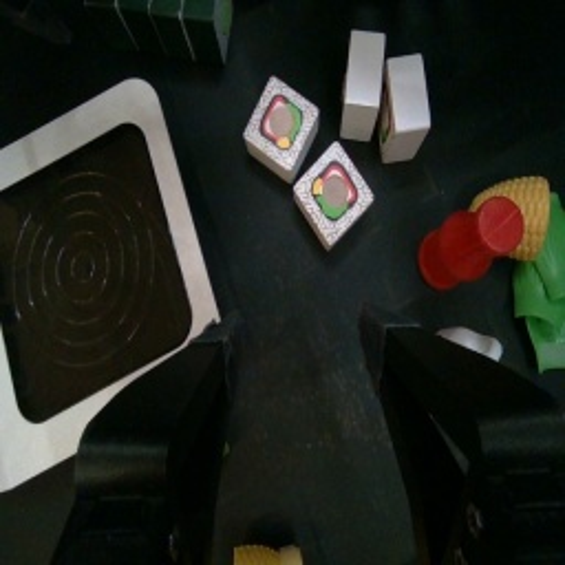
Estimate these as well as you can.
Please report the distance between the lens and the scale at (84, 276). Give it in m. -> It's roughly 0.219 metres from the lens.
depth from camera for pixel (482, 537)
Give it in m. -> 0.071 metres, roughly.
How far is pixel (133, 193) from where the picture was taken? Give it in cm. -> Roughly 22.1 centimetres from the viewpoint.
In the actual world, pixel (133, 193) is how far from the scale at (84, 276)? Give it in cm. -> Approximately 5.0 centimetres.
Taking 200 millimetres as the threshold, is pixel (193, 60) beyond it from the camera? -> yep
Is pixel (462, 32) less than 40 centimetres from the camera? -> yep
